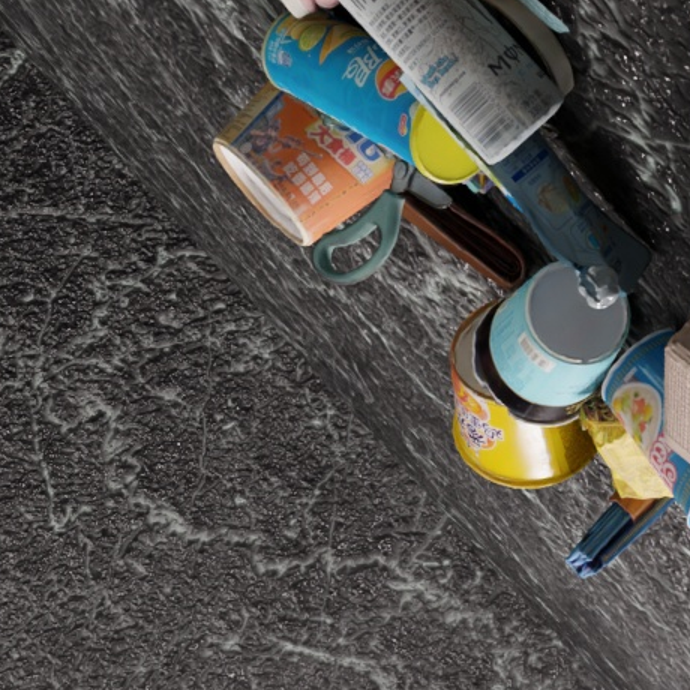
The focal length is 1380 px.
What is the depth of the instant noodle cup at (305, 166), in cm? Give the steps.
Edge pixels: (243, 108), (357, 215)
True span parallel to the image plane ≈ 13.4 cm
Span in pixels = √((357 - 243)² + (215 - 108)²) = 156 px
Depth = focal length · true span / span in pixels = 1380 · 13.4 / 156 = 118.5 cm
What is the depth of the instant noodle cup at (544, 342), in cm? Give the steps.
Edge pixels: (580, 272), (499, 399)
True span parallel to the image plane ≈ 11.2 cm
Span in pixels = √((580 - 499)² + (399 - 272)²) = 151 px
Depth = focal length · true span / span in pixels = 1380 · 11.2 / 151 = 102.4 cm
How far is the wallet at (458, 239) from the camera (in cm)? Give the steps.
Edge pixels: (407, 198), (523, 281)
True span parallel to the image plane ≈ 11.5 cm
Span in pixels = √((523 - 407)² + (281 - 198)²) = 143 px
Depth = focal length · true span / span in pixels = 1380 · 11.5 / 143 = 111.0 cm
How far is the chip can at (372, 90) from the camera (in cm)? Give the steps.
Edge pixels: (262, 47), (482, 179)
True span parallel to the image plane ≈ 18.1 cm
Span in pixels = √((482 - 262)² + (179 - 47)²) = 257 px
Depth = focal length · true span / span in pixels = 1380 · 18.1 / 257 = 97.2 cm
